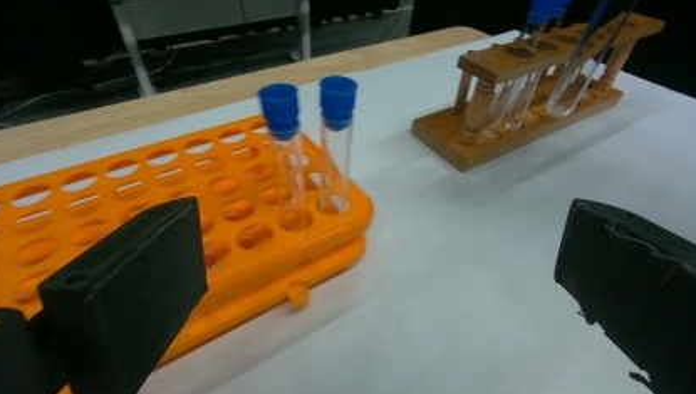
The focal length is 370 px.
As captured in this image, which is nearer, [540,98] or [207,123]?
[207,123]

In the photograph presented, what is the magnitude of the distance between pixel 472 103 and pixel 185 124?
25.2 centimetres

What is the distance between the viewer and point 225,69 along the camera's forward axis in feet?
5.942

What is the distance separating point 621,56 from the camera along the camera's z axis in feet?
1.197

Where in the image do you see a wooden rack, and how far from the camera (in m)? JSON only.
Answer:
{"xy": [527, 123], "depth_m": 0.334}

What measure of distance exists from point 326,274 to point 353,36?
2.281 metres

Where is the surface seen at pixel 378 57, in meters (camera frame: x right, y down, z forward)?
(0.042, -0.195, 0.511)

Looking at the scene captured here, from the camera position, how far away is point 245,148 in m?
0.233

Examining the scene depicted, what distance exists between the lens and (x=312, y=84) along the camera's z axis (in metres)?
0.403

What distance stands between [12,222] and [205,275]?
16.4 centimetres

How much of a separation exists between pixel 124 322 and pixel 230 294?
0.362 feet

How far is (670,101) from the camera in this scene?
407mm

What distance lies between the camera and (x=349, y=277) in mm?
221

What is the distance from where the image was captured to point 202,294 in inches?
3.33

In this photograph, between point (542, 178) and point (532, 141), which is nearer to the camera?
point (542, 178)

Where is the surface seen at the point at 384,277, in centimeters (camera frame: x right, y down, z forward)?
(2.2, 4.9, 22.2)

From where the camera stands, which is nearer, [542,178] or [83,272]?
[83,272]

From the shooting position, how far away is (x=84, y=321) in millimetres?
53
